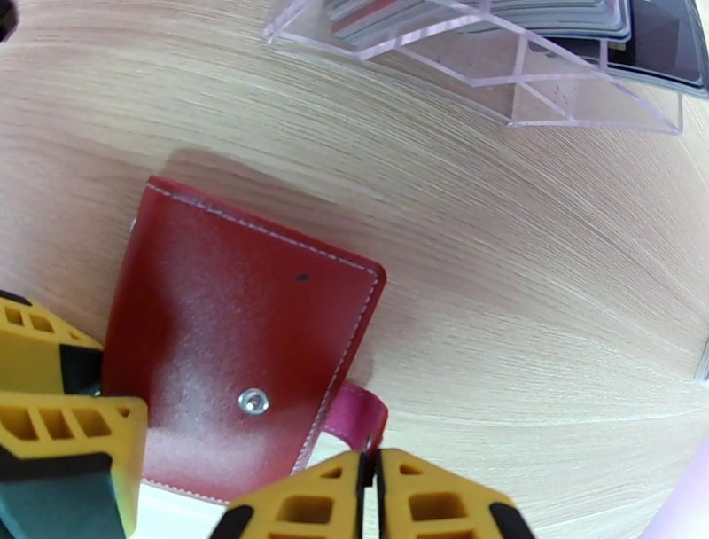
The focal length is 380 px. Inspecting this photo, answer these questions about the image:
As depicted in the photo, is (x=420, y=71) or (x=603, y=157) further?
(x=603, y=157)

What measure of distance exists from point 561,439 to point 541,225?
4.70 inches

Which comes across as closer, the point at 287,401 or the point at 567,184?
the point at 287,401

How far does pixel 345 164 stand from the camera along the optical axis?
11.3 centimetres

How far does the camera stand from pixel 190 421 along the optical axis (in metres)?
0.102

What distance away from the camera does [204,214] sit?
9.1cm

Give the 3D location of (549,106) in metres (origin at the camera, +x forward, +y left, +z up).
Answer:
(0.125, -0.074, 0.070)

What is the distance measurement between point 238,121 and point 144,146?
0.105ft

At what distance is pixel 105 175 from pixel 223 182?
43mm

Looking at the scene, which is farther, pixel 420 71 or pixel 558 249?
pixel 558 249

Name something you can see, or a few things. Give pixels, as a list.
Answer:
- clear rack (532, 89)

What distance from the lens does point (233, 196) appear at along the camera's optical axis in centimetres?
10.7

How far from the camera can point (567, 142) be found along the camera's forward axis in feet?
0.429

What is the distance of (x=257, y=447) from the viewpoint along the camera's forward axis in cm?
11.0

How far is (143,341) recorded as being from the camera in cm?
9.4

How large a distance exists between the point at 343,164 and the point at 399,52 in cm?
4.5

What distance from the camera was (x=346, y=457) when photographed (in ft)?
0.269

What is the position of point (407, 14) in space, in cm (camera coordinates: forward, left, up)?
(7.3, -1.0, 6.4)
